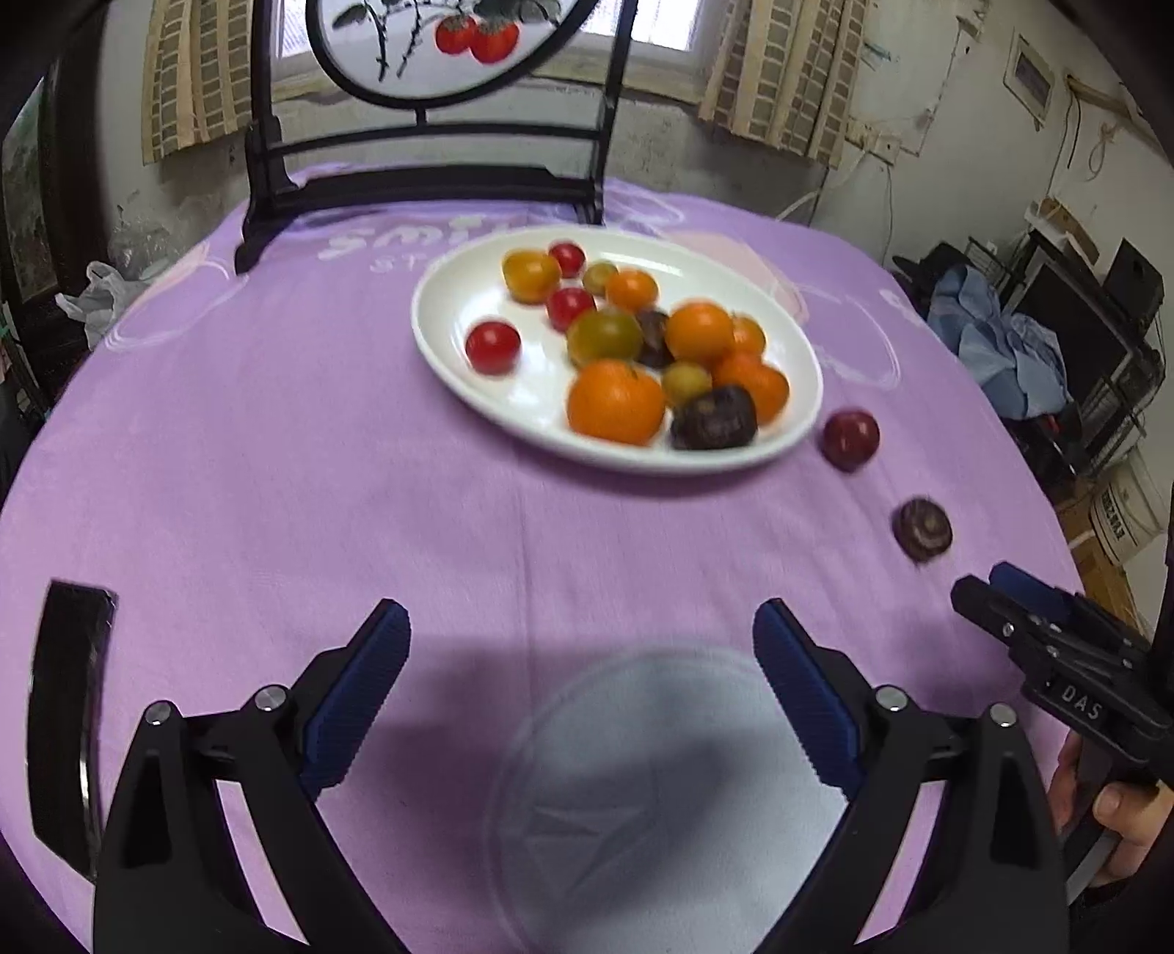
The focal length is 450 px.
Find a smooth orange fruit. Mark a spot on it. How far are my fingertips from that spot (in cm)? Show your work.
Where the fingertips would meet: at (579, 600), depth ≈ 13.1 cm
Smooth orange fruit: at (613, 402), depth ≈ 18.9 cm
Forward = object depth - fingertip depth = 18.9 - 13.1 = 5.8 cm
Right of the fingertips ≈ 1.4 cm
Down from the fingertips ≈ -6.9 cm
Straight-line distance = sqrt(forward^2 + right^2 + down^2) = sqrt(5.8^2 + 1.4^2 + (-6.9)^2) = 9.1 cm
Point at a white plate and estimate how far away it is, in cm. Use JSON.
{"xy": [462, 289], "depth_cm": 27.3}
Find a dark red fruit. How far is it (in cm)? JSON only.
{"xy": [850, 442], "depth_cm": 23.5}
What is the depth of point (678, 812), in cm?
13.1
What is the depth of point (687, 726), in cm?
15.2
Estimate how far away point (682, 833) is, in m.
0.126
